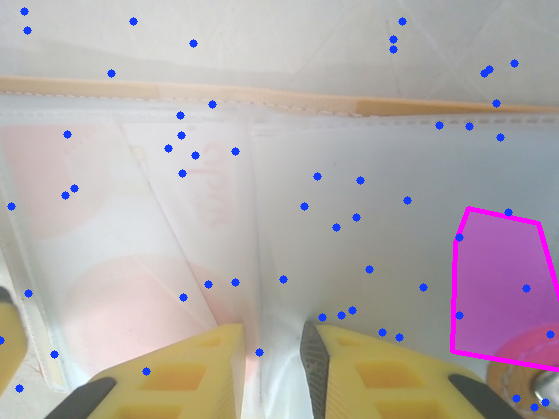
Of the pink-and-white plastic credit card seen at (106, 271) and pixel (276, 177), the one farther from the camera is the pink-and-white plastic credit card seen at (106, 271).
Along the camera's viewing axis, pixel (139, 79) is 3 in out.
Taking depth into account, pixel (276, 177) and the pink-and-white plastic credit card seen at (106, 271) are 2 in apart.
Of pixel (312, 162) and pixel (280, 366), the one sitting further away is pixel (280, 366).
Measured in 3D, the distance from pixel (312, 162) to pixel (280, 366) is 2 in.
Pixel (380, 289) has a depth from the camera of 3 in.
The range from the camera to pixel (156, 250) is 4 in.
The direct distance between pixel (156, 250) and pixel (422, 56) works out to 3 in.
